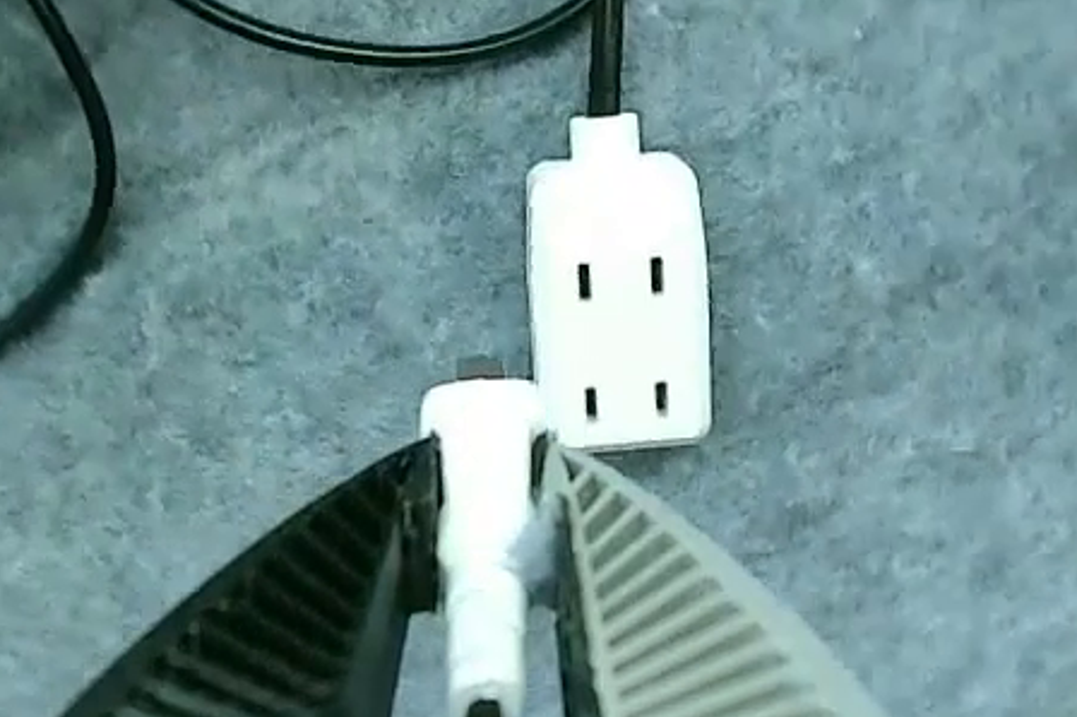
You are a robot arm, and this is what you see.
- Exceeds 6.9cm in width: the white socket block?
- No
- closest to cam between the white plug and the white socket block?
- The white plug
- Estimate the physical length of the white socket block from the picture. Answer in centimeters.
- 5.7cm
